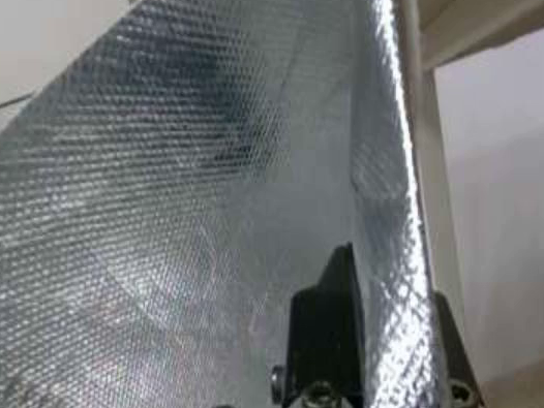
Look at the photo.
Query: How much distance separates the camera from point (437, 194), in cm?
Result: 86.0 centimetres
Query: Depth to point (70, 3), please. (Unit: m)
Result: 2.837 metres
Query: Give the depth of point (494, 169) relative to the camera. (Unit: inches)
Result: 51.0 inches
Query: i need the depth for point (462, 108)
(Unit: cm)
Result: 128.9 centimetres
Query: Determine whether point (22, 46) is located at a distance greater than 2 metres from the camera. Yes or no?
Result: Yes
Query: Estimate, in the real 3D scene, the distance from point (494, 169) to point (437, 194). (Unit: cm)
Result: 53.2 centimetres
